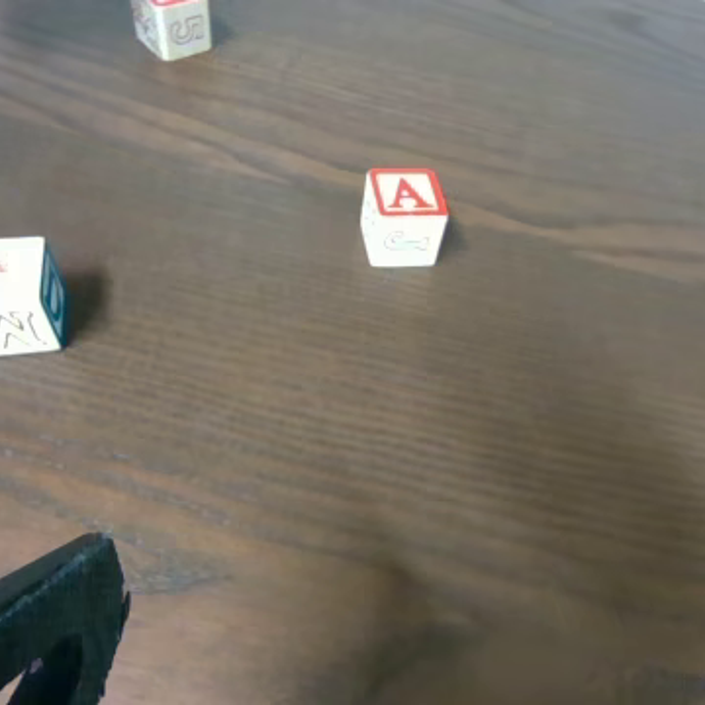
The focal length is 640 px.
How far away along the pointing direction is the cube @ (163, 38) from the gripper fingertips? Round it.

12 in forward.

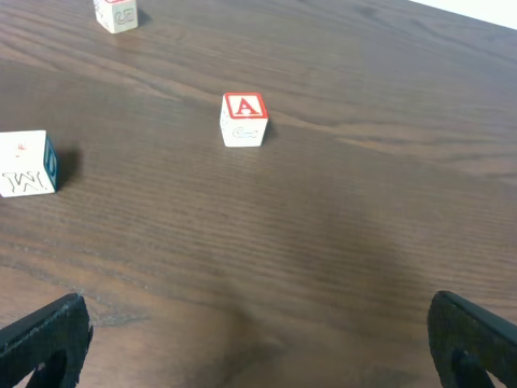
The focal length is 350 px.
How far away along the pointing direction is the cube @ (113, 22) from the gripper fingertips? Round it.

12 in forward.

